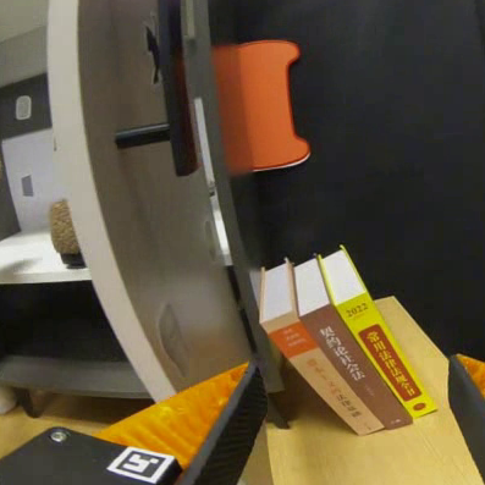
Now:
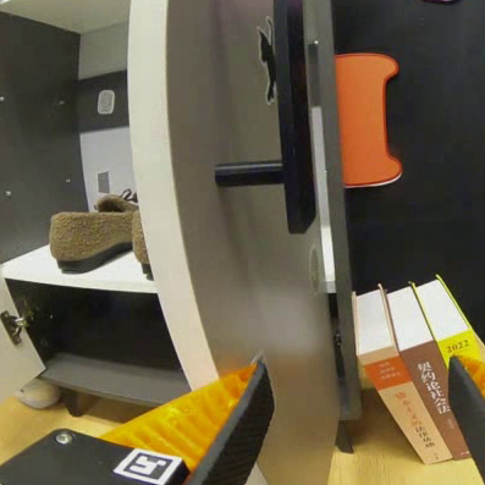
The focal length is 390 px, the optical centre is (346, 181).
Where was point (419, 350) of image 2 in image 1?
[318, 314]
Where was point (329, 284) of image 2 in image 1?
[225, 255]
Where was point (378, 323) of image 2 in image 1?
[282, 292]
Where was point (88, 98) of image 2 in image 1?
[7, 105]
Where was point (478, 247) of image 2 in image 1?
[385, 218]
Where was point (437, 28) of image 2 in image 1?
[338, 12]
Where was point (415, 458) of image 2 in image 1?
[348, 430]
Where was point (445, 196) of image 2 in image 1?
[353, 172]
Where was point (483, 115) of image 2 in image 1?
[384, 92]
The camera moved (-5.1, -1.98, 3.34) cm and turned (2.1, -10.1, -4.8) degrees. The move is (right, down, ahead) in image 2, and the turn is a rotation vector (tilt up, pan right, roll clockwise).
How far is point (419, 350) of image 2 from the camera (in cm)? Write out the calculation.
In image 1: (318, 314)
Lens distortion: too large to triangulate
Depth by eye ≈ 38.3 cm
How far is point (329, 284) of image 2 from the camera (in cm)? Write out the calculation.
In image 1: (225, 255)
Lens distortion: too large to triangulate
Depth by eye ≈ 40.6 cm
